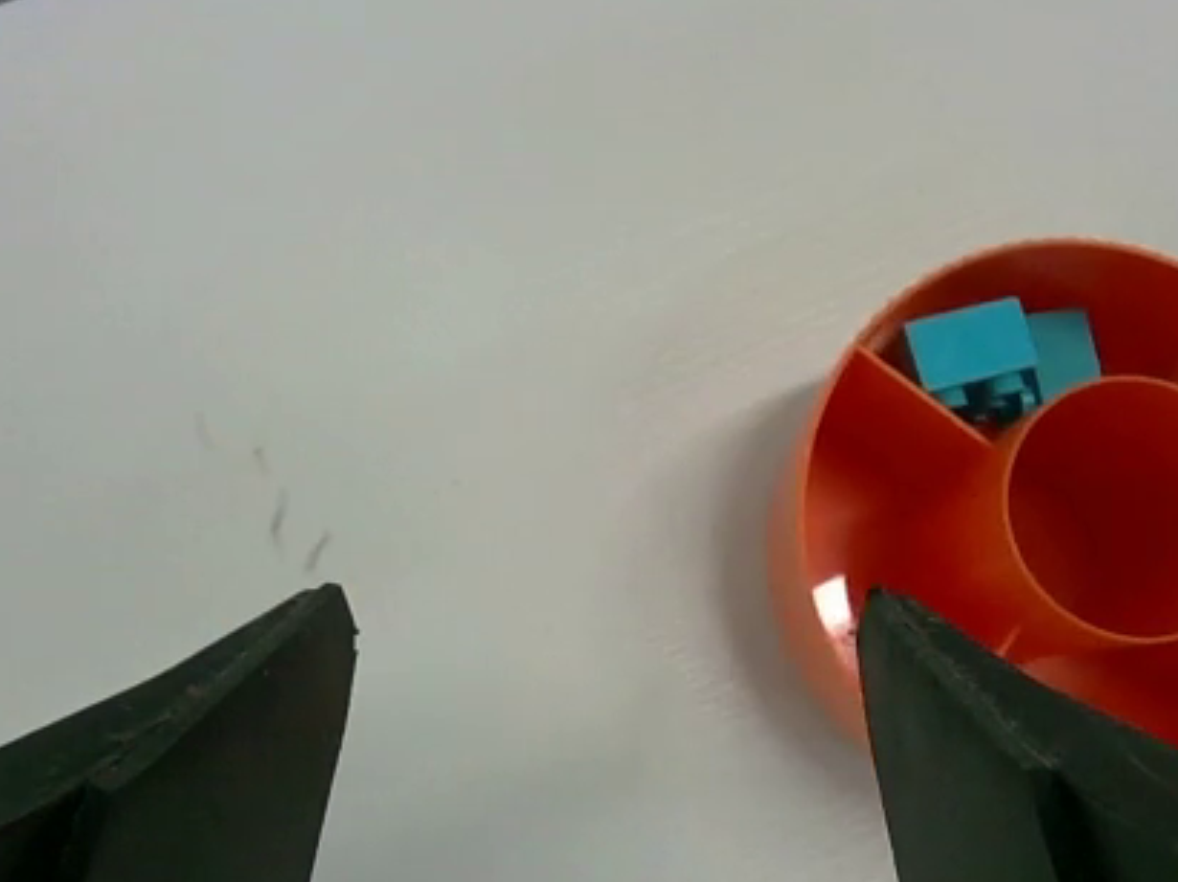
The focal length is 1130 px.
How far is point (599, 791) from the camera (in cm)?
35.3
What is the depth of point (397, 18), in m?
0.40
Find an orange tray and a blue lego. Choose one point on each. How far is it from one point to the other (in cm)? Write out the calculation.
Orange tray: pixel (1090, 538), depth ~ 34.0 cm
Blue lego: pixel (975, 357), depth ~ 29.0 cm
Offset in the image plane ~ 7.0 cm
Depth offset = 34.0 - 29.0 = 5.0 cm
Distance = sqrt(offset in the image plane**2 + depth offset**2) = sqrt(7.0**2 + 5.0**2) = 8.6 cm
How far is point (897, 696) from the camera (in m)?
0.13
